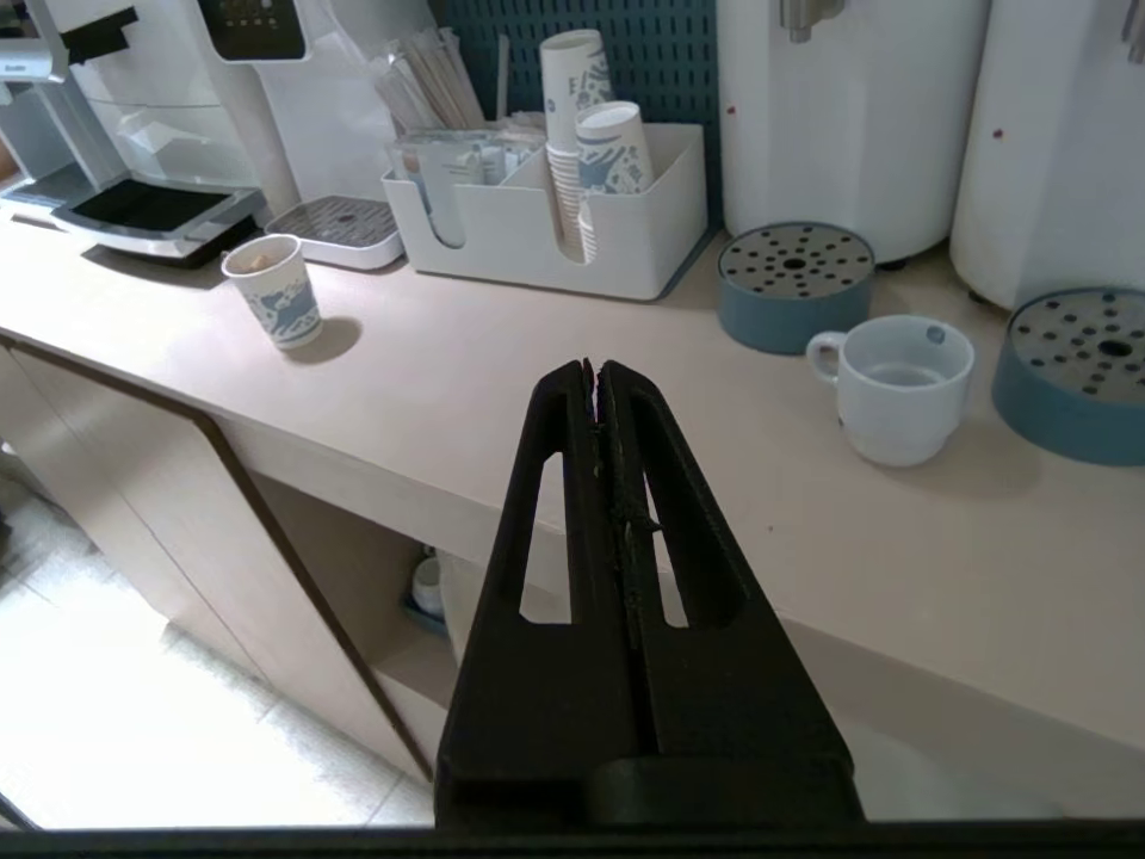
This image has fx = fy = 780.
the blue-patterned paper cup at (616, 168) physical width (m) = 0.056
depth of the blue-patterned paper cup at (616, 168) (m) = 0.634
